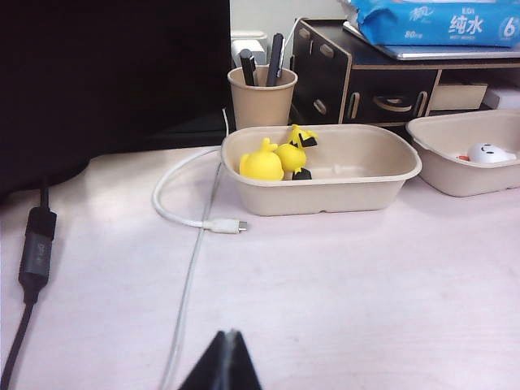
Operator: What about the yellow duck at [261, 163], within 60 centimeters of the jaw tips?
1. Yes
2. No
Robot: 1
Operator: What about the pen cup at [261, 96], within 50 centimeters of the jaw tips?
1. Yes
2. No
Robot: 1
